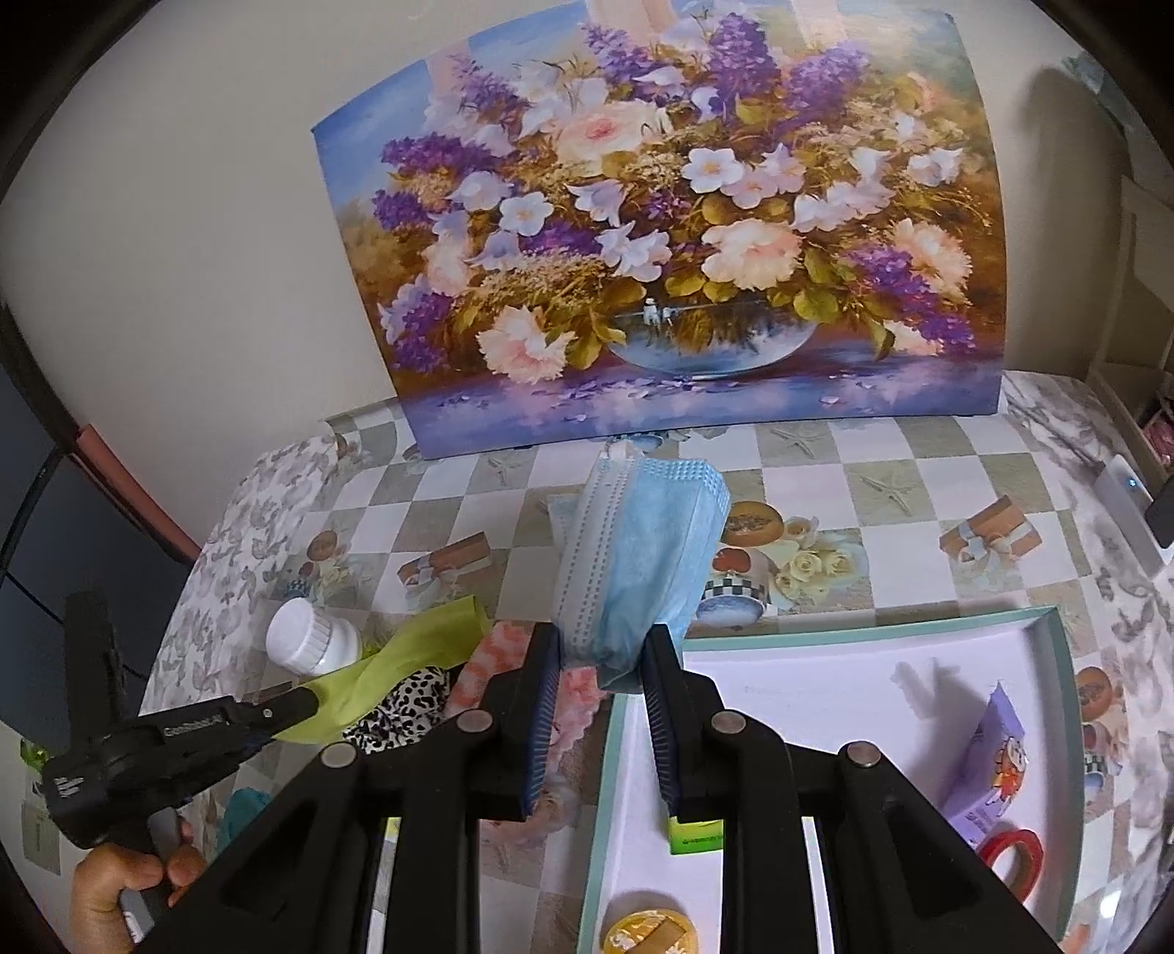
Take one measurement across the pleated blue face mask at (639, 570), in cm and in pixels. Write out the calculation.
Real span ≈ 4.0 cm
Opposite edges: (564, 546), (702, 590)
Span in pixels = √((702 − 564)² + (590 − 546)²) = 145 px
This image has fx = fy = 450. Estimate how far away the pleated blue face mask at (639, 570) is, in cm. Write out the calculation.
Depth = focal length × real span / span in pixels = 450 × 4.0 / 145 = 12.4 cm
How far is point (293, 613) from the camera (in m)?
0.245
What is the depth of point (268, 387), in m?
0.552
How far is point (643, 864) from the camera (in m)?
0.194
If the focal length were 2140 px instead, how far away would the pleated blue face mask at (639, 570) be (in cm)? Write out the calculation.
Depth = focal length × real span / span in pixels = 2140 × 4.0 / 145 = 59.0 cm
